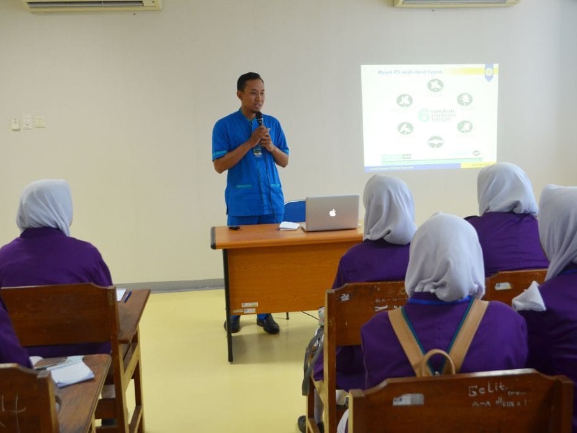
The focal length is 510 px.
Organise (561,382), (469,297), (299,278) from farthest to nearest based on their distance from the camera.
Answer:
(299,278) → (469,297) → (561,382)

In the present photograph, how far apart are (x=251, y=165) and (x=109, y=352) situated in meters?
2.01

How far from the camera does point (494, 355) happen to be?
119 centimetres

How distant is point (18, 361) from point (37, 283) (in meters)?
0.74

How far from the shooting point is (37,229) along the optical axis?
2.11m

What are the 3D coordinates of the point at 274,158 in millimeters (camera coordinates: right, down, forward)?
(-100, -424, 3773)

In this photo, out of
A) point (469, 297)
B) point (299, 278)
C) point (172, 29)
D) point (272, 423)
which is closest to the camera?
point (469, 297)

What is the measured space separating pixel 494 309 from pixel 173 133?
3.95 meters

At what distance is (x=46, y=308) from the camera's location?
5.62 feet

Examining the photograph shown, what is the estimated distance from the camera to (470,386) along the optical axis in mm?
1029

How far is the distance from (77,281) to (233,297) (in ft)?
4.28

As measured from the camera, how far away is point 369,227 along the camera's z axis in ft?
7.28

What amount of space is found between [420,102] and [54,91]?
3.41 metres

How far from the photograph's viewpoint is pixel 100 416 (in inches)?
75.5

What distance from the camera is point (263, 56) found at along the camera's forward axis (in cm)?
475

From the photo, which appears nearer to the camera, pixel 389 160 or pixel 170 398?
pixel 170 398

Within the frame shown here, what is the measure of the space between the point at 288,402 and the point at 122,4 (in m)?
3.64

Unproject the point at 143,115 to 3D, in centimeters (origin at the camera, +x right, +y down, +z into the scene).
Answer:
(-132, -92, 470)

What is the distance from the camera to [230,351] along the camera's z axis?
3.19 m

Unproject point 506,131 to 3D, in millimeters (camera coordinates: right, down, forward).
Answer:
(2214, -865, 5200)

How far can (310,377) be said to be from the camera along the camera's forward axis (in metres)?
2.04

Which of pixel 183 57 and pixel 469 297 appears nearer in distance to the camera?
pixel 469 297

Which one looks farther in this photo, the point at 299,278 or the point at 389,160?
the point at 389,160
